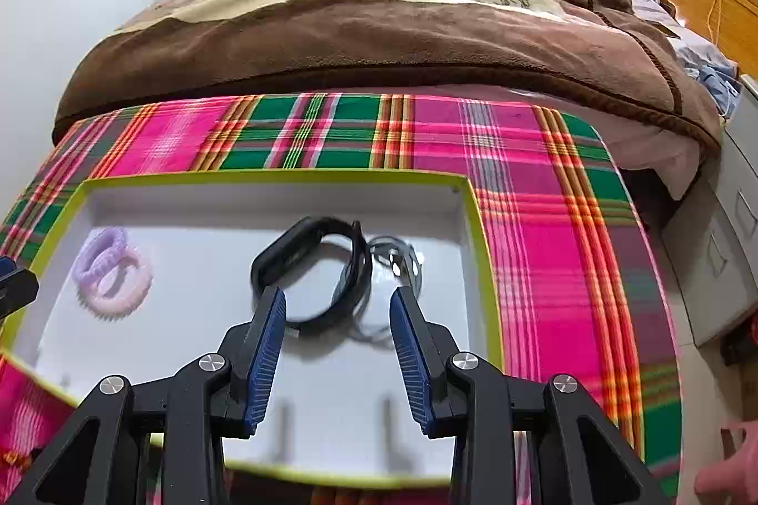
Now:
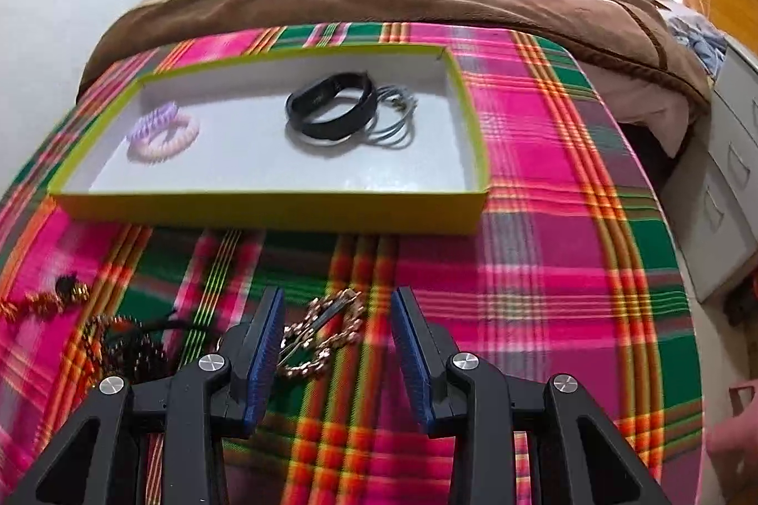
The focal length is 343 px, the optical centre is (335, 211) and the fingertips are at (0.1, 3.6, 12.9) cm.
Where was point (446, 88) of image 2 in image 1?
[460, 231]
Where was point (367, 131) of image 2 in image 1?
[356, 314]
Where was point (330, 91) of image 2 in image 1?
[311, 240]
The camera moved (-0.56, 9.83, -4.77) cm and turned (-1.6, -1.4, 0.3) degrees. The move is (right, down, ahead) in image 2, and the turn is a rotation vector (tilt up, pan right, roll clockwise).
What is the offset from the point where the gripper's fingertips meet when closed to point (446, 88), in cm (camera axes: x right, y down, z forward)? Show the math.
Same point in image 1: (460, 231)
Lens distortion: too large to triangulate
Depth by eye ≈ 23.1 cm
Right of the camera ≈ 8.2 cm
Down from the camera ≈ -9.1 cm
Offset = (right, down, depth) - fingertips = (8.2, -9.1, 23.1) - (0.1, 3.6, 12.9) = (8.1, -12.7, 10.2) cm
Is that point where the fingertips would close? no
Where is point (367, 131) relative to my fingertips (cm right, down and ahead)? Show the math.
Same point in image 1: (356, 314)
Lens distortion: small
Corrected for the turn = (356, 314) rotated by (1.6, 1.4, -0.3) degrees = (365, 304)
Shift in y = 304 - 131 = 173 px
Pixels from centre = 304 - 211 = 93 px
Depth = (focal length · move down - pixels from centre · move ahead) / shift = (343 · 9.83 - 93 · (-4.77)) / 173 = (3371.69 - (-443.61)) / 173 = 3815.3 / 173 = 22.1 cm
Right of the camera = (x - centre x) · depth / focal length = (367 - 335) · 22.1 / 343 = 2.1 cm
Down from the camera = (y - centre y) · depth / focal length = (131 - 211) · 22.1 / 343 = -5.2 cm
Offset = (right, down, depth) - fingertips = (2.1, -5.2, 22.1) - (0.1, 3.6, 12.9) = (2.0, -8.8, 9.2) cm
Is that point where the fingertips would close? no
